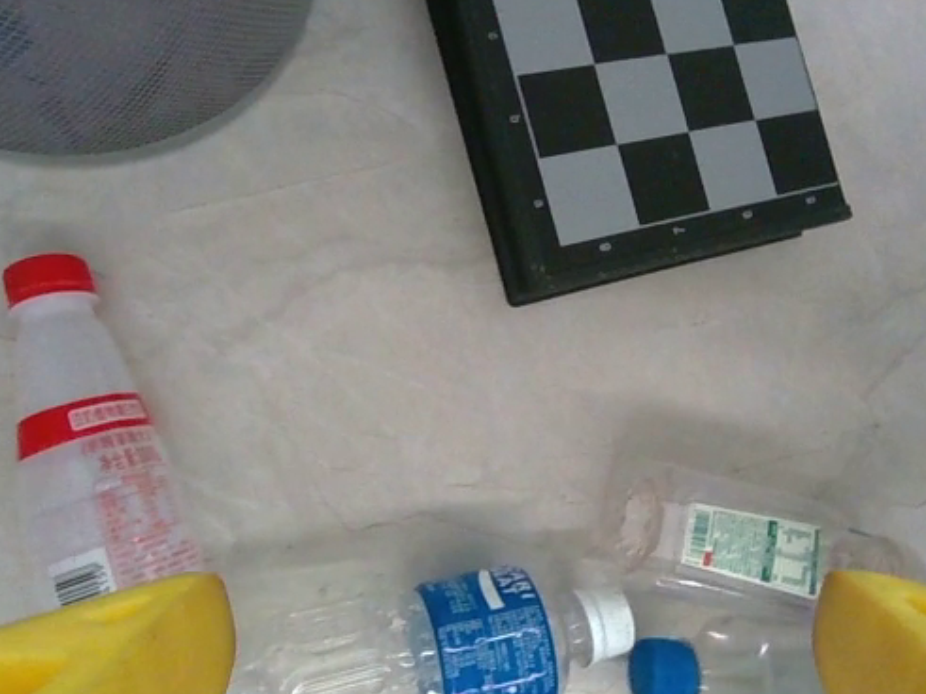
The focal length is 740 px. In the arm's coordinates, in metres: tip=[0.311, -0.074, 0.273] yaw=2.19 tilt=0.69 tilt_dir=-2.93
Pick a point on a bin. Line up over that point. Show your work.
Bin: at (112, 48)
Spot straight below the gripper: (341, 501)
Gap right in the picture ~ -0.083 m
Gap up in the picture ~ 0.142 m
Picture right, in the arm's axes = (cos(yaw), sin(yaw)) = (cos(2.19), sin(2.19)) = (-0.580, 0.814)
Picture up, in the arm's axes = (-sin(yaw), cos(yaw)) = (-0.814, -0.580)
Move = gap right * picture right + gap up * picture up = -0.083 * (-0.580, 0.814) + 0.142 * (-0.814, -0.580) = (-0.067, -0.150) m
Target = tip + move = (0.311, -0.074) + (-0.067, -0.150) = (0.244, -0.224) m
Distance to move = sqrt((-0.067)**2 + (-0.150)**2) = 0.164 m
Already lined up (within 0.02 m)? 0.164 >= 0.02, so no
